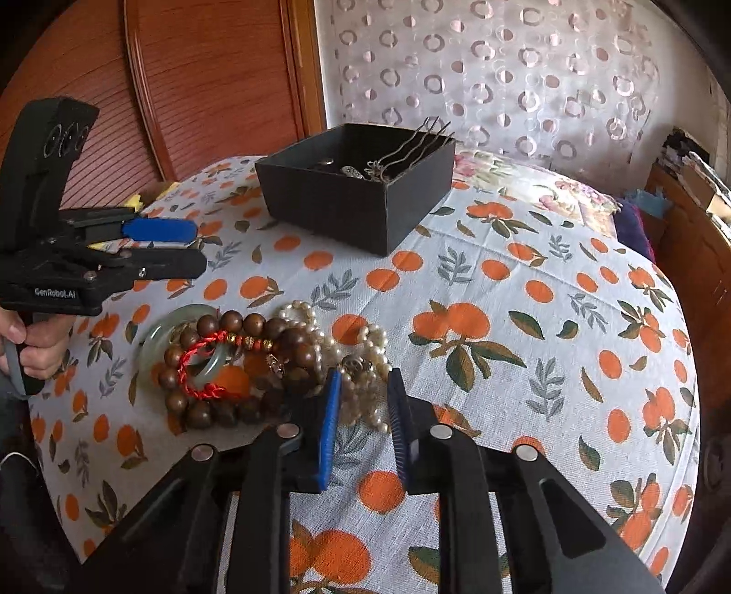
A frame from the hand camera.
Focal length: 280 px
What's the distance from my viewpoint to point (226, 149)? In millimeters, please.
841
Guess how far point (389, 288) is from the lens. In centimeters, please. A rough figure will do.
17
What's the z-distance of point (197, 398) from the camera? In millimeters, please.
120
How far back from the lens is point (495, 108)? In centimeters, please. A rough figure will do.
134
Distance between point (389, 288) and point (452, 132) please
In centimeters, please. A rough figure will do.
198
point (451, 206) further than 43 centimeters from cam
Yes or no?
no
